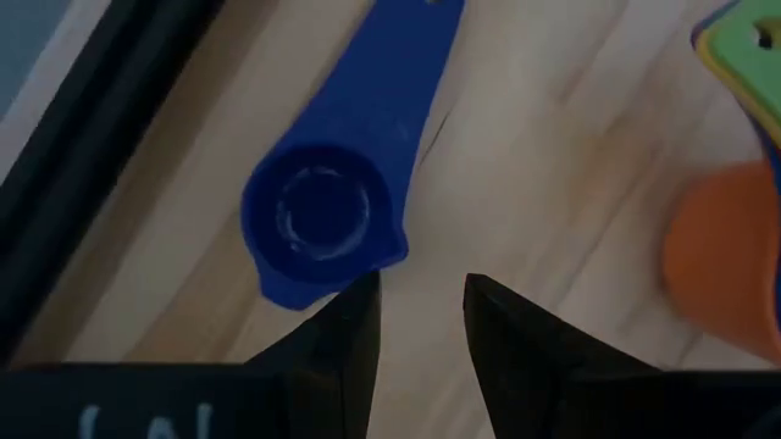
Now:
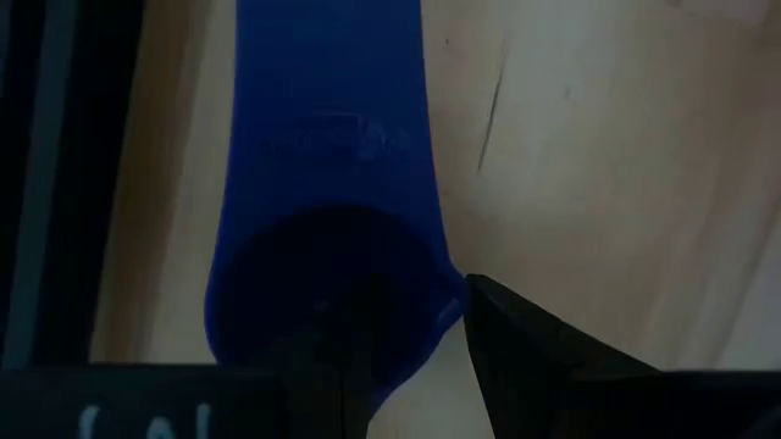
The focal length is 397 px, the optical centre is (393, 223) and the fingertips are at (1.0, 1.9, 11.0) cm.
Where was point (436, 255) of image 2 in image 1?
[394, 216]
